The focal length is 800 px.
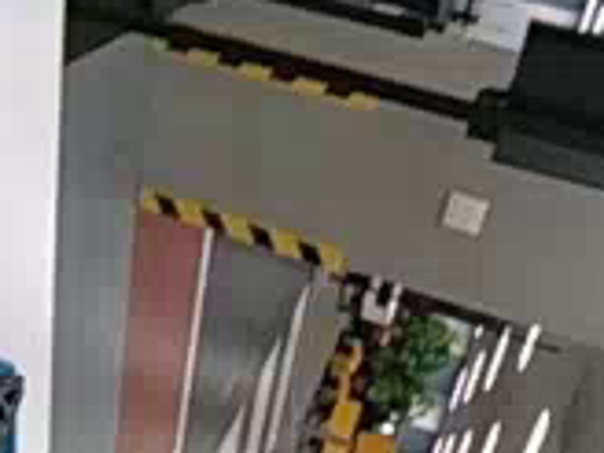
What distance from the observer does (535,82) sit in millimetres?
1695

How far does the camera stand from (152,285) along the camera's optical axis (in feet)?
11.391

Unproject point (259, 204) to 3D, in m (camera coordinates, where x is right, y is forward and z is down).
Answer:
(-0.151, 2.850, -0.083)

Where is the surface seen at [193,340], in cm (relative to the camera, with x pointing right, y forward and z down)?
(-58.1, 432.6, 60.4)

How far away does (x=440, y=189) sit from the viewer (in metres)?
2.629

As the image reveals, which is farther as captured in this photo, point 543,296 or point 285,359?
point 285,359

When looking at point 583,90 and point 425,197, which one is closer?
point 583,90

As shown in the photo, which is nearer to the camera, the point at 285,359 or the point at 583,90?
the point at 583,90

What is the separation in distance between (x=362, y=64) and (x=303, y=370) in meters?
6.332

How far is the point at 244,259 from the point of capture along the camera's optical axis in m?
4.845

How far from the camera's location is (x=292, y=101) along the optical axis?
264.2cm

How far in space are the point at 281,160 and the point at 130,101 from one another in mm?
549

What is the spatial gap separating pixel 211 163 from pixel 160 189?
245 millimetres

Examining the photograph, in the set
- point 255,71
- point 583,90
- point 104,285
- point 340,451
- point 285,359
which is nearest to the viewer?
point 583,90

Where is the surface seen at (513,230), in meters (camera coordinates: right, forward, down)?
(0.693, 2.617, 0.009)

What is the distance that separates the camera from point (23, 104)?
2.180ft

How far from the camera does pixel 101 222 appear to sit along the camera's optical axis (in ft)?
9.042

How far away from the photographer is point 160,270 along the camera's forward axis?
11.425 ft

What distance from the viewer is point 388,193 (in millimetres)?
2687

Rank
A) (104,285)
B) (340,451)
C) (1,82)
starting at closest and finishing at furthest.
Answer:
(1,82) < (104,285) < (340,451)

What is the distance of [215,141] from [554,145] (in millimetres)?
1384

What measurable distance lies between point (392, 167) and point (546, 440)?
5.086m

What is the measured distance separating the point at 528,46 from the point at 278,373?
581.2 cm
